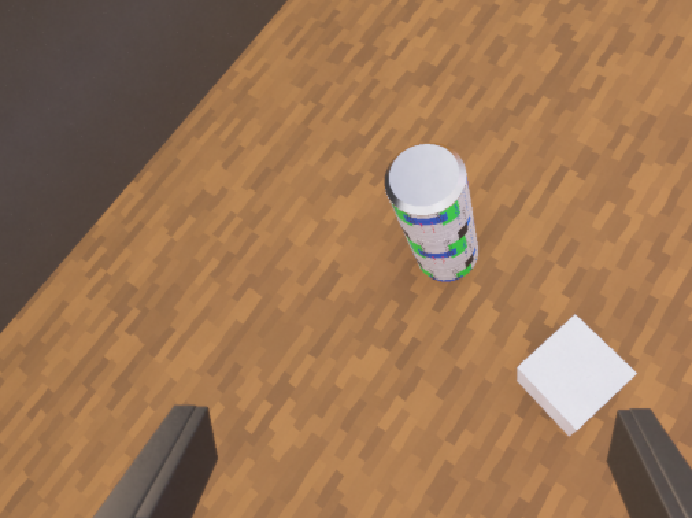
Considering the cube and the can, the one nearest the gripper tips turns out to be the can.
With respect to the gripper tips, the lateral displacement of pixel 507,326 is 71 millimetres right.
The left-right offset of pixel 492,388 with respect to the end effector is 57 millimetres right.
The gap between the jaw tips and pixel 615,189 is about 412 millimetres.
